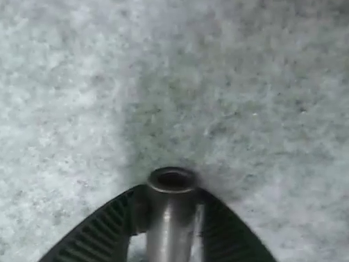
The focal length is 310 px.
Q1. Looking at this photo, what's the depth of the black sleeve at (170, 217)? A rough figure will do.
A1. It's 105 mm away.

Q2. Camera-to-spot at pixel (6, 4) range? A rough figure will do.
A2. 98 mm or so.

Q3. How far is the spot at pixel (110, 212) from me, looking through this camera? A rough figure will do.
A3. Approximately 105 mm.

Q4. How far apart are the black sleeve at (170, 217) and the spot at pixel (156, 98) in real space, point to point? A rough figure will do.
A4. Looks like 41 mm.

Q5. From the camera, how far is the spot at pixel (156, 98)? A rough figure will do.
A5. Around 107 mm.

